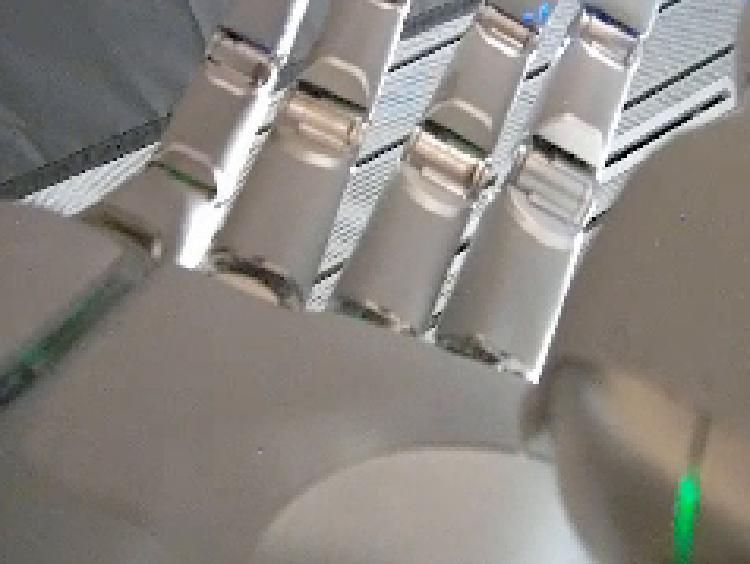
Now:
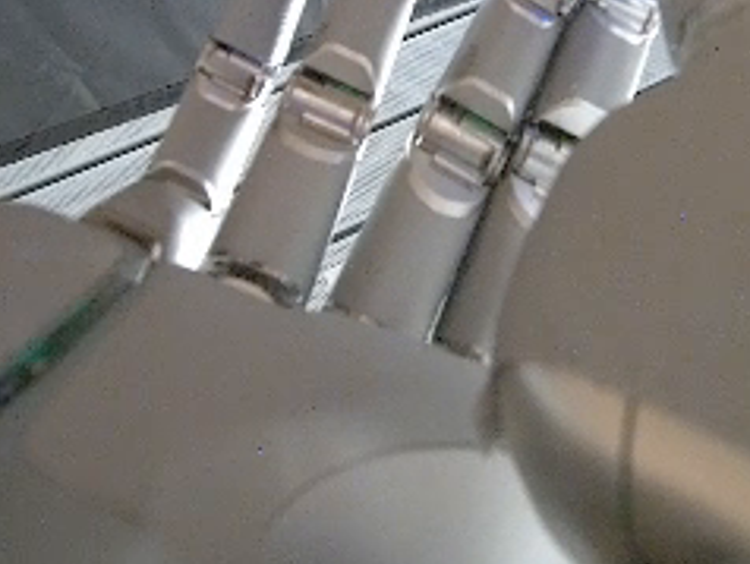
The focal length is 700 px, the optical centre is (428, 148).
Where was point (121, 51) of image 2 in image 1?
[65, 104]
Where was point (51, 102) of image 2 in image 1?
out of view
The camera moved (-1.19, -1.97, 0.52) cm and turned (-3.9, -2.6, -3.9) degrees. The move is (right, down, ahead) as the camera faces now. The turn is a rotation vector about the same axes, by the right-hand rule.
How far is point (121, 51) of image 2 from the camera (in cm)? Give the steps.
In image 1: (65, 104)
Lens distortion: small, but non-square pixels can throw off triangulation
Estimated depth: about 72.7 cm
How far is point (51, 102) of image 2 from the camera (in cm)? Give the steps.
In image 1: out of view, so can't triangulate
Estimated depth: about 73.6 cm
